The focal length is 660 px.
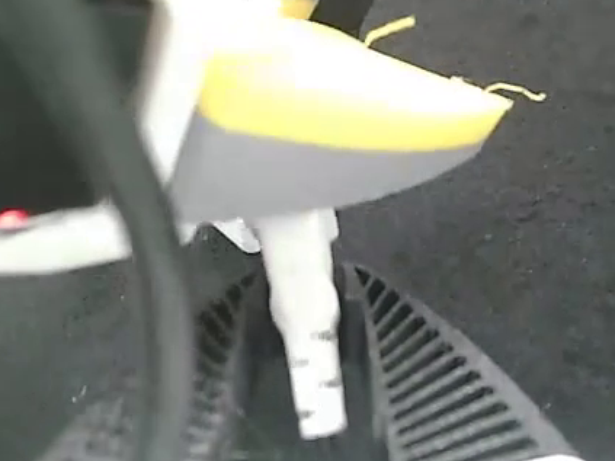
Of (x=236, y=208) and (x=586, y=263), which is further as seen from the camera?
(x=586, y=263)

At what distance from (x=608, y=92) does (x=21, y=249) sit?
0.726 feet

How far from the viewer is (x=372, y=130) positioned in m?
0.093

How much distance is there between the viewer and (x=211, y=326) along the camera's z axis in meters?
0.110

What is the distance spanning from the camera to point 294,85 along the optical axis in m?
0.087

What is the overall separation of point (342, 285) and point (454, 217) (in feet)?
0.321

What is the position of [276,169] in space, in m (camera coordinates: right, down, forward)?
(-0.004, -0.008, 0.090)

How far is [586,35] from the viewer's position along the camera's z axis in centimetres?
25.4

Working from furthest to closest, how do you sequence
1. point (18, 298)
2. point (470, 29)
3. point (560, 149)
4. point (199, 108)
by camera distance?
point (470, 29) > point (560, 149) > point (18, 298) > point (199, 108)

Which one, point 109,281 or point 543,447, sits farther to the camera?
point 109,281

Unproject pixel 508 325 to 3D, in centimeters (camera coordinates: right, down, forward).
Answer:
(5.9, 2.8, 19.3)

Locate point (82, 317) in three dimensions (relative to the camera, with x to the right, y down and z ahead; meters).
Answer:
(-0.064, 0.025, 0.197)

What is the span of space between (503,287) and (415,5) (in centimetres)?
12.8

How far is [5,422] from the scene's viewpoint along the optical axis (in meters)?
0.182

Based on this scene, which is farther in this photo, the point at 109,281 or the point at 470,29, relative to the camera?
the point at 470,29

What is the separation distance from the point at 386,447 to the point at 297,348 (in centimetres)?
3.4

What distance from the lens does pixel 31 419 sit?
182 millimetres

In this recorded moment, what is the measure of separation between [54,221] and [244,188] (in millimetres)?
24

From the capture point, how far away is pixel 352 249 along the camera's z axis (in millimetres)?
207

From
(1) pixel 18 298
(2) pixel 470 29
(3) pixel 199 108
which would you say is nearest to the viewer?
(3) pixel 199 108

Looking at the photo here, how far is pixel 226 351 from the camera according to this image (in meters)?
0.106

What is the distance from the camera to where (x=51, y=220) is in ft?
0.273

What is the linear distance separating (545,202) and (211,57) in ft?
0.534
